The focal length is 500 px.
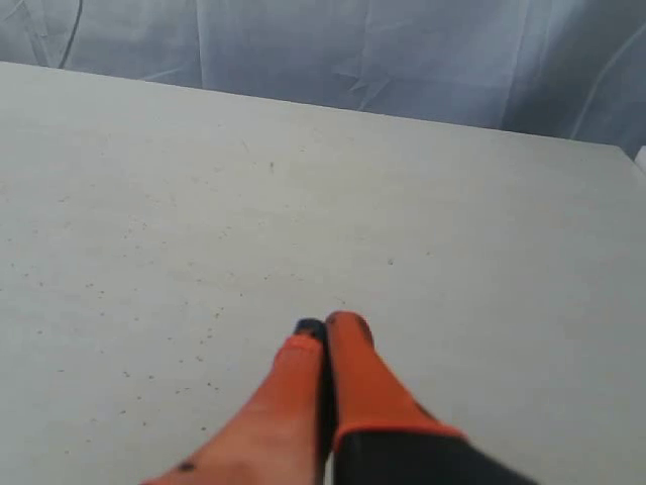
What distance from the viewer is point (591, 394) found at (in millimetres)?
330

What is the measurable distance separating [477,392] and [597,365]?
0.10m

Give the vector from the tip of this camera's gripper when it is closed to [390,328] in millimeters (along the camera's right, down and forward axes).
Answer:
(48, 43, 235)

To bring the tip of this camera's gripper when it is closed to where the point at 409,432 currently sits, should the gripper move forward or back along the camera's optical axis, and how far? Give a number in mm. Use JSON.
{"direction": "back", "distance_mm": 50}

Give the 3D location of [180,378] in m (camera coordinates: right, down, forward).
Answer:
(-0.086, 0.096, 0.305)

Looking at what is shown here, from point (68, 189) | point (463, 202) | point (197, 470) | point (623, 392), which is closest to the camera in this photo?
point (197, 470)

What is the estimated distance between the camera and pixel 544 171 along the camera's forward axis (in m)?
0.58

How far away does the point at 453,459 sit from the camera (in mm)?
63

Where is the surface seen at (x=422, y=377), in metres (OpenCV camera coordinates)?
(0.066, 0.102, 0.326)

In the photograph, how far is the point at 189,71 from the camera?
765 mm

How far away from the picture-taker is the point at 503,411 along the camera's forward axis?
1.020ft

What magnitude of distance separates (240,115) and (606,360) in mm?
458

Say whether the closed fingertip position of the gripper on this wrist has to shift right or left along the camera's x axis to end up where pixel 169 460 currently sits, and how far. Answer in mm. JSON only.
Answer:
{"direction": "left", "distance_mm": 82}

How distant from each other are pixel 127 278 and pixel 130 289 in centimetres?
1.3

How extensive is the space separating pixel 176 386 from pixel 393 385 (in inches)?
9.73

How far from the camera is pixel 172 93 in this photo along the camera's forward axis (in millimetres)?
645

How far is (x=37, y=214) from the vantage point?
417mm

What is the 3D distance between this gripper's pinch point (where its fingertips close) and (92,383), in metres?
0.23

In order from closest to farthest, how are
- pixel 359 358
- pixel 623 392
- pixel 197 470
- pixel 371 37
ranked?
pixel 197 470
pixel 359 358
pixel 623 392
pixel 371 37

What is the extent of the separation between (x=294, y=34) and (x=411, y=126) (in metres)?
0.23

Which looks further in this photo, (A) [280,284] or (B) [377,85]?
(B) [377,85]

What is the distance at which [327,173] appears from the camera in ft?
1.72

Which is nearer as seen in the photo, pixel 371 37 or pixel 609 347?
pixel 609 347

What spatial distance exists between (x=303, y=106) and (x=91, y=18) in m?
0.36

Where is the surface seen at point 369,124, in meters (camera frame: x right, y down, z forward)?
(0.062, -0.123, 0.637)

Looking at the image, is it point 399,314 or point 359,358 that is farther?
point 399,314

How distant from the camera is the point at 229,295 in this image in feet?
1.20
